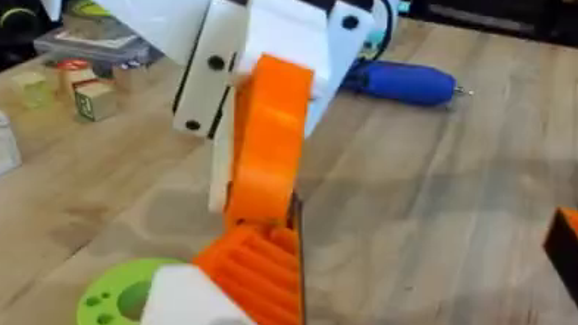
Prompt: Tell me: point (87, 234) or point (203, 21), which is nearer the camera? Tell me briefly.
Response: In the comparison between point (87, 234) and point (203, 21), the closer to the camera is point (203, 21).

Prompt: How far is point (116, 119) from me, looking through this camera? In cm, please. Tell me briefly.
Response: Point (116, 119) has a depth from the camera of 60.6 cm.

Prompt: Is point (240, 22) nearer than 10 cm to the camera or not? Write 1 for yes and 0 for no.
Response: 0

